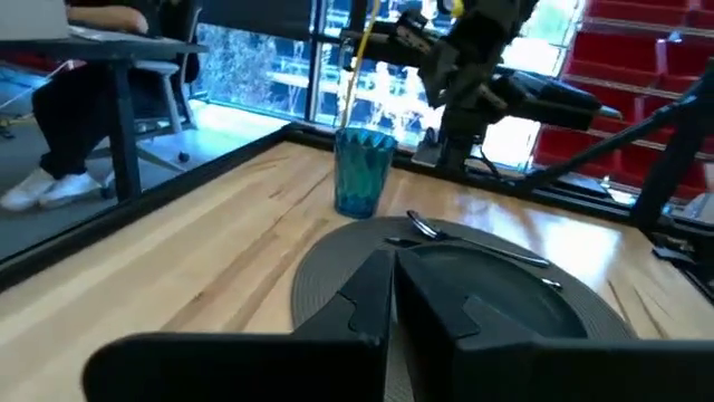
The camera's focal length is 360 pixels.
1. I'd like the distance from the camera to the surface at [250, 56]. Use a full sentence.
As far as I can tell, the surface at [250, 56] is 3263 mm from the camera.
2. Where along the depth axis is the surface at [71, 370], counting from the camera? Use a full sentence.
Measured from the camera, the surface at [71, 370] is 259 mm away.
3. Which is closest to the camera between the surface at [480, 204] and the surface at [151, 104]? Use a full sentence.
Comparing the surface at [480, 204] with the surface at [151, 104], the nearer to the camera is the surface at [480, 204].
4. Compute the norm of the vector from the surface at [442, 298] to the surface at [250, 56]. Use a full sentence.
Between the surface at [442, 298] and the surface at [250, 56], the distance is 3618 mm.
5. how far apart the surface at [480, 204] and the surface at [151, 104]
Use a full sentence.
The Euclidean distance from the surface at [480, 204] to the surface at [151, 104] measures 2052 mm.
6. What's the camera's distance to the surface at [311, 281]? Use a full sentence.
The surface at [311, 281] lies at roughly 385 mm from the camera.
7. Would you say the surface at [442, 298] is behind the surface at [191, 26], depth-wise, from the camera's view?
no
